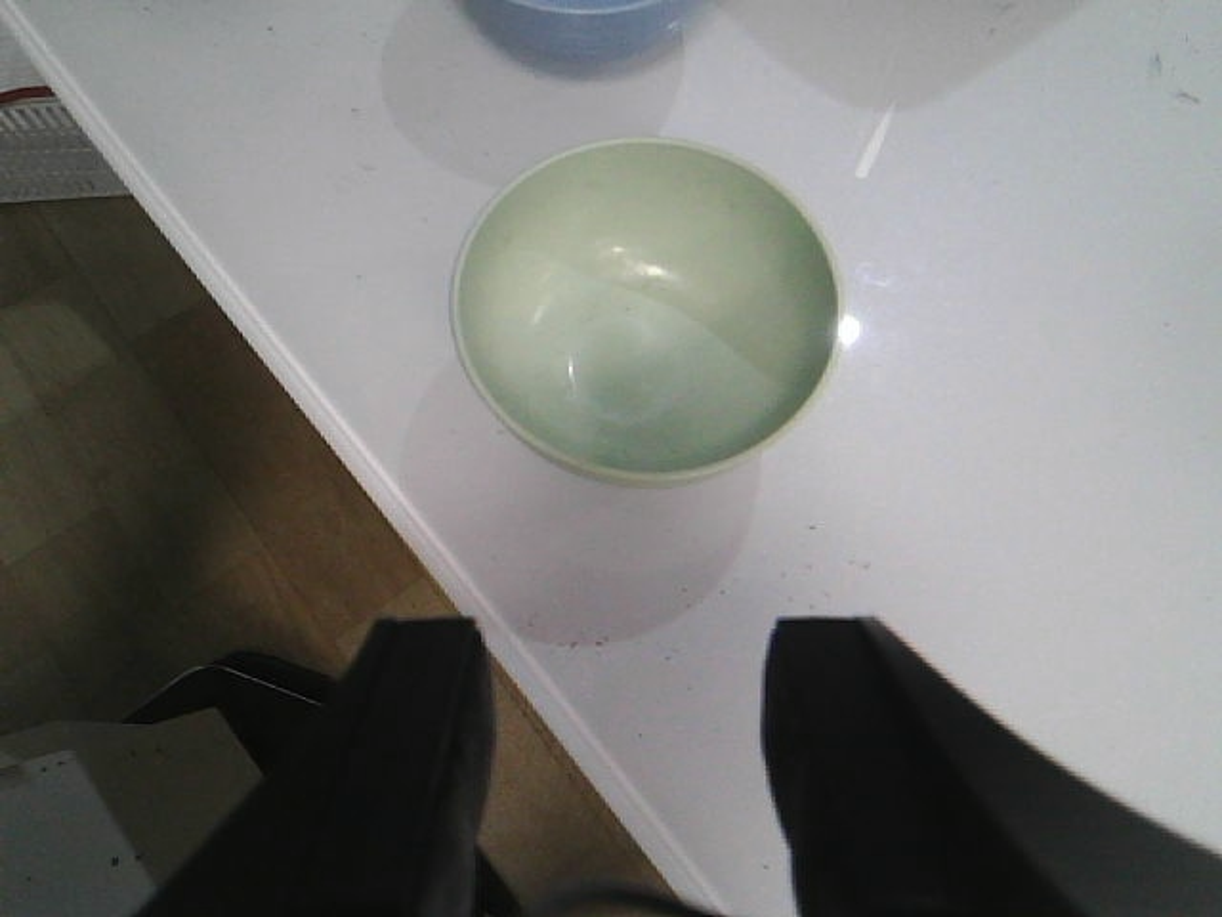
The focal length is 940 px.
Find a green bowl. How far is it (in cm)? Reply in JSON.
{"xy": [646, 310], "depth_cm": 37.6}
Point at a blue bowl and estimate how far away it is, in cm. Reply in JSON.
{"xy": [587, 33], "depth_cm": 41.2}
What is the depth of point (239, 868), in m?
0.074
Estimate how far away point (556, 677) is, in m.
0.336
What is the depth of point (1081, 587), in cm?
35.8
